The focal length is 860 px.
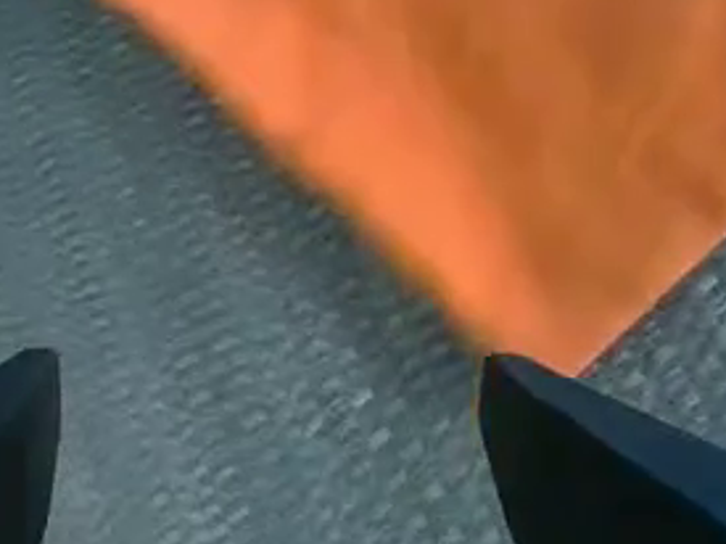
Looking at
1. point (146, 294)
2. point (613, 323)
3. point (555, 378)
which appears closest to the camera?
point (555, 378)

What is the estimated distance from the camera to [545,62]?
7.88 inches

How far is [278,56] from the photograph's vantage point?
0.709 ft

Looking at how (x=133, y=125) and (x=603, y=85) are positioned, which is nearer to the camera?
(x=603, y=85)

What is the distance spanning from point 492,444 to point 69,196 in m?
0.176

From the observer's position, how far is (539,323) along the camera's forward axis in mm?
196

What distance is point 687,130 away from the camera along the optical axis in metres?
0.191

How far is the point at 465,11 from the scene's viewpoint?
0.676 feet

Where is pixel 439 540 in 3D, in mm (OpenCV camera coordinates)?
(16, 61, 205)

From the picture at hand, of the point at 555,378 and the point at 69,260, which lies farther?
the point at 69,260

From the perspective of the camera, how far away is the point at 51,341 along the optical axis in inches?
9.51

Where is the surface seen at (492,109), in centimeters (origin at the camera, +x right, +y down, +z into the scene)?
(2.8, -3.7, 20.3)

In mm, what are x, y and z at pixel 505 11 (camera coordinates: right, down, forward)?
(31, -59, 203)

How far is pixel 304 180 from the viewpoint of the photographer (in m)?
0.216

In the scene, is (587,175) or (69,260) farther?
(69,260)

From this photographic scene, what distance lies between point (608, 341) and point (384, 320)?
0.164 feet

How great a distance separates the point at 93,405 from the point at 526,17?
0.494ft

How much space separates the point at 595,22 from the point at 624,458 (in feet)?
0.452

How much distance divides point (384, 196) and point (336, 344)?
3.9 centimetres

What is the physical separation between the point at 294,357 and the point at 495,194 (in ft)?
0.206

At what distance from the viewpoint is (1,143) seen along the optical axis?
0.253m

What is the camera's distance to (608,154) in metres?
0.195

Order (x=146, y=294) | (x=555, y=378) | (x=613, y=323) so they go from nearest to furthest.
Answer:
(x=555, y=378)
(x=613, y=323)
(x=146, y=294)
